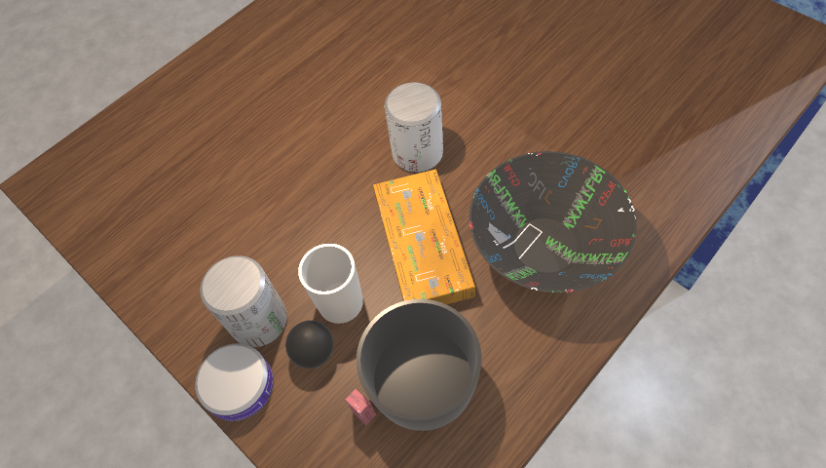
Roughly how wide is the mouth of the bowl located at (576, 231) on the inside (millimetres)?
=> Approximately 194 millimeters
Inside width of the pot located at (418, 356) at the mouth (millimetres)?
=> Approximately 127 millimeters
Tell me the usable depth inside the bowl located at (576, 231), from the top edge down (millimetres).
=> Approximately 69 millimeters
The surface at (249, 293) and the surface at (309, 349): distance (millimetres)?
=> Approximately 94 millimeters
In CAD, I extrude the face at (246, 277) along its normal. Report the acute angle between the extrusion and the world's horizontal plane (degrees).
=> Approximately 90 deg
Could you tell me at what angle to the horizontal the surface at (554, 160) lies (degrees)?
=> Approximately 55 deg
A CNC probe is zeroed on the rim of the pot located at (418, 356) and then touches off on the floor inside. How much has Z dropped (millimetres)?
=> Approximately 72 millimeters
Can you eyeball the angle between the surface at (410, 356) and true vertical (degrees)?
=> Approximately 90 deg
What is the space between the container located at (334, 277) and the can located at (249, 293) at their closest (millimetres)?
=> Approximately 36 millimeters
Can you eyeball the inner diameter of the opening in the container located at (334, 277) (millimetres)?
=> Approximately 58 millimeters
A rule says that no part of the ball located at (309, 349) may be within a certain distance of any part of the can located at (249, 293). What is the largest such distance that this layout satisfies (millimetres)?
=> Approximately 22 millimeters
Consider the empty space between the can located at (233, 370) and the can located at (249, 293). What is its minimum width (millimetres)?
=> Approximately 6 millimeters
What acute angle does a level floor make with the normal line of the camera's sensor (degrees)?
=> Approximately 60 deg
